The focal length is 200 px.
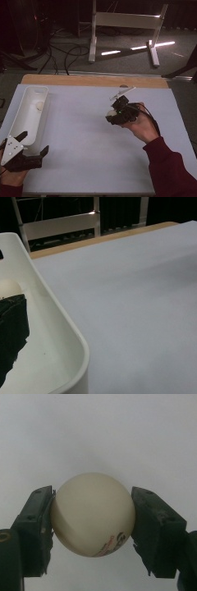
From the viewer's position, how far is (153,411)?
29.0 centimetres

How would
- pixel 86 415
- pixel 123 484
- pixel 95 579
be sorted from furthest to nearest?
1. pixel 86 415
2. pixel 123 484
3. pixel 95 579

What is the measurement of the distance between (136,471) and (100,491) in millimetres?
189

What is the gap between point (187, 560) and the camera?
2.78 inches

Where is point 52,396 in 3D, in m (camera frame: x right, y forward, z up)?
(-0.065, 0.277, 0.135)

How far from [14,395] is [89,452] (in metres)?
0.137

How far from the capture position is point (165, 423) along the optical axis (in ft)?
0.939

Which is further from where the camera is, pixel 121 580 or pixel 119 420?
pixel 119 420

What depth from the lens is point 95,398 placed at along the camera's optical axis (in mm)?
285

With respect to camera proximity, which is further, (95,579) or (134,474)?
(134,474)

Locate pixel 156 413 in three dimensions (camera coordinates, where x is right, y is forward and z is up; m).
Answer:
(0.078, 0.289, 0.108)

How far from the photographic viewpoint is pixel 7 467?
0.236 m

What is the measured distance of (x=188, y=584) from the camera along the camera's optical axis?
0.069m

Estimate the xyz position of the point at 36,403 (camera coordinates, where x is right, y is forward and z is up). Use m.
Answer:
(-0.086, 0.270, 0.123)

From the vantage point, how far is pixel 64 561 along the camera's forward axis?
21.4 cm

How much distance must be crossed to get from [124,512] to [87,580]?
0.523 ft

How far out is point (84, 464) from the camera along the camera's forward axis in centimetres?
25.2

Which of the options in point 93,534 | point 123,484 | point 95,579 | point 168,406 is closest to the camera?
point 93,534

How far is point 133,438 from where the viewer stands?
27.3 centimetres

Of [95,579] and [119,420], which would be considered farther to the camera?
[119,420]

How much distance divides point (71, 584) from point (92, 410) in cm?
22.1

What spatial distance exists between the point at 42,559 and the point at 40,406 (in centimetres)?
25.1

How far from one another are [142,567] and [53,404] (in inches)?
9.23
